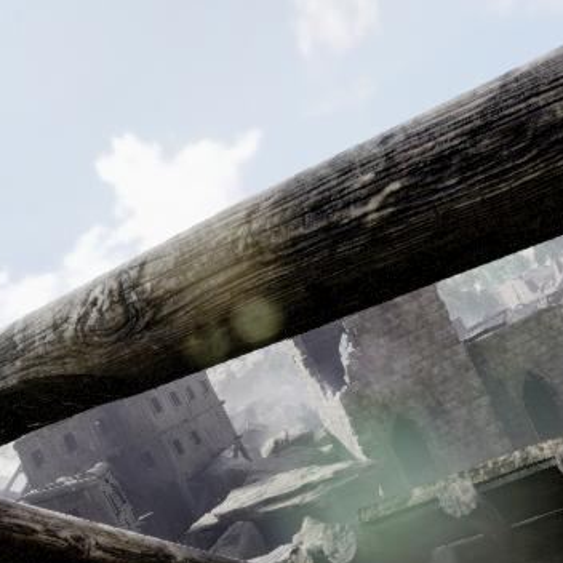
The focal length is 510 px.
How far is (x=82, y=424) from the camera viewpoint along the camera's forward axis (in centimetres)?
2608

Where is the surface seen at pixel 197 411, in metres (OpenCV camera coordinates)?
(-5.50, 8.55, 32.54)

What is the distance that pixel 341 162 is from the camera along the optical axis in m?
1.48

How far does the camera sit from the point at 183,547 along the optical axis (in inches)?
176

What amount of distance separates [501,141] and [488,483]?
10.6 ft

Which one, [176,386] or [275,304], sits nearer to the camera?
[275,304]

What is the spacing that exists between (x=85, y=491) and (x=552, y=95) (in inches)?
765

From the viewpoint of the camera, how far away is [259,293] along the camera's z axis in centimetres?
150

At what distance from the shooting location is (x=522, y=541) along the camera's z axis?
5.19m

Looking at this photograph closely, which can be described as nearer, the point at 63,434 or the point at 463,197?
the point at 463,197

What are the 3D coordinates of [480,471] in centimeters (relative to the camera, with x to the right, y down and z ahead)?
(152, 145, 375)

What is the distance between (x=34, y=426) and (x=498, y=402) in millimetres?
23909

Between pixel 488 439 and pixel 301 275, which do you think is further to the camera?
pixel 488 439

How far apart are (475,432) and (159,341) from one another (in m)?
22.3

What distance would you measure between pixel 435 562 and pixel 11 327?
16.6 feet

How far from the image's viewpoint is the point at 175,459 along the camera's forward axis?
2745 centimetres

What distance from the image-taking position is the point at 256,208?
60.8 inches

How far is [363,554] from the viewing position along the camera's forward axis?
142 inches

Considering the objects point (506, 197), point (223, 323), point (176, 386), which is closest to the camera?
point (506, 197)

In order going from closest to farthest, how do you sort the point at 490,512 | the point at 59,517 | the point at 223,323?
the point at 223,323 < the point at 59,517 < the point at 490,512

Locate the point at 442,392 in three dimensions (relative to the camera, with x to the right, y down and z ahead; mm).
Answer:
(6872, 4791, 21439)

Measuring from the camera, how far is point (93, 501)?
17.3 m

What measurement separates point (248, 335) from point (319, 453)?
82.6 feet
